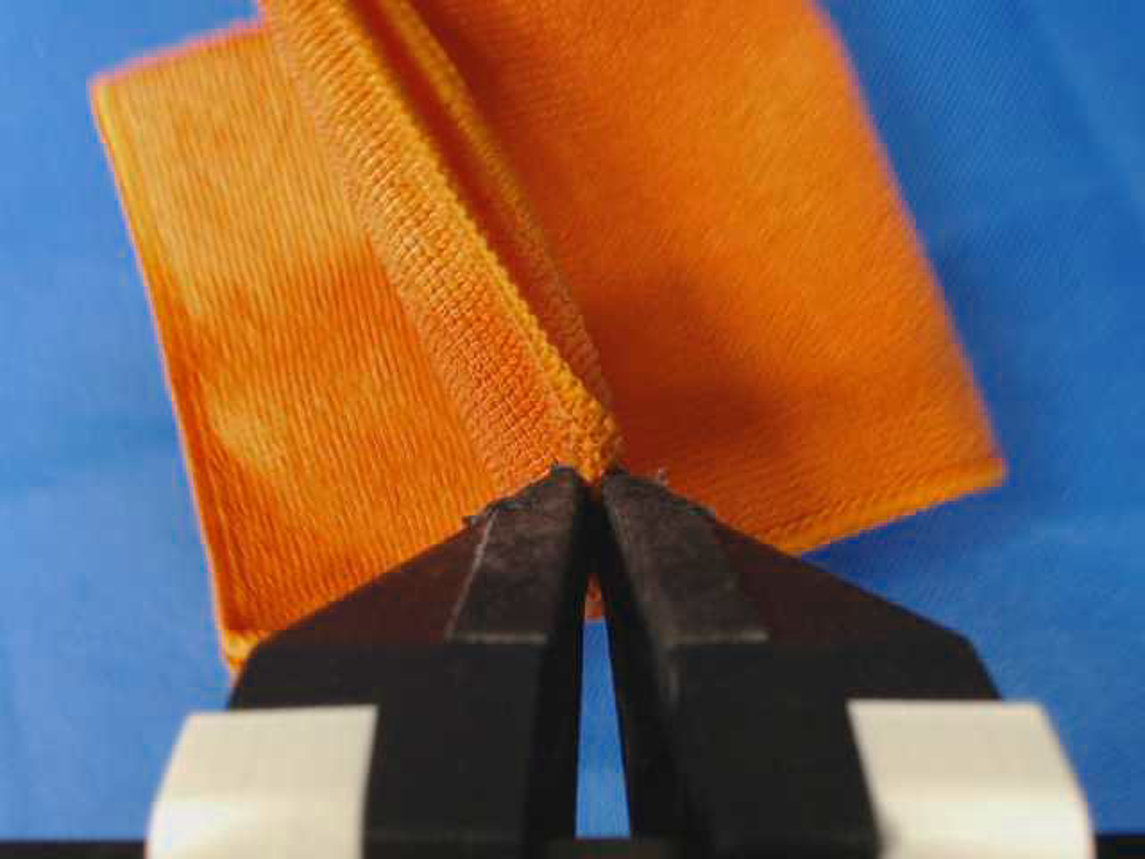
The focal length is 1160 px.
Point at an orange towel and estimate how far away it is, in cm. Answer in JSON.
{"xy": [718, 237], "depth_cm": 22.8}
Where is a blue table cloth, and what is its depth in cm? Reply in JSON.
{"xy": [1008, 102], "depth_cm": 24.5}
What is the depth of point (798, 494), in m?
0.211
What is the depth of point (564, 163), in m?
0.232
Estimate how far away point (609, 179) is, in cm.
23.1
